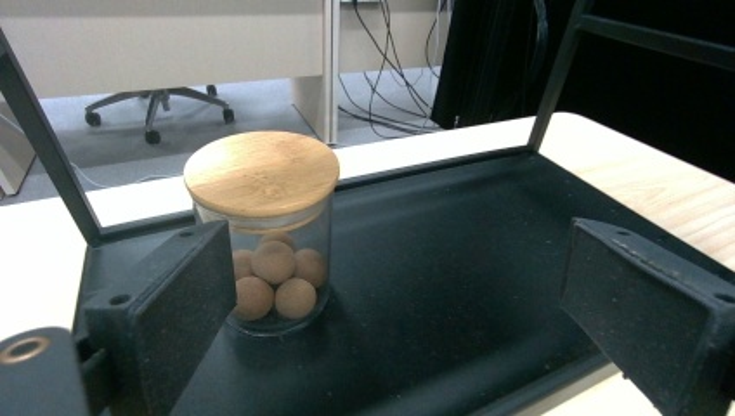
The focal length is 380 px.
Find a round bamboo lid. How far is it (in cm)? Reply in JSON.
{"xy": [260, 175], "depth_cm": 15.8}
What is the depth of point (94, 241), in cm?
24.0
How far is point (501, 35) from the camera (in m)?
1.23
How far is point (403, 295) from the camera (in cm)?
22.5
